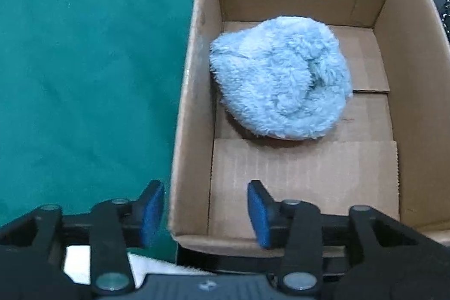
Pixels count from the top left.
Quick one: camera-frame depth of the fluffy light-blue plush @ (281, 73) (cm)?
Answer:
17.5cm
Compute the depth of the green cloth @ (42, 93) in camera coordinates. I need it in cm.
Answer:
29.1cm
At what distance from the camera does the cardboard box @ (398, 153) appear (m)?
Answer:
0.203m
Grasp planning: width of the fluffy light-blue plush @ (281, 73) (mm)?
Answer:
81mm
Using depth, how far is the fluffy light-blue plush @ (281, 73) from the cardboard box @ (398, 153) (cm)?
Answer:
11.5cm
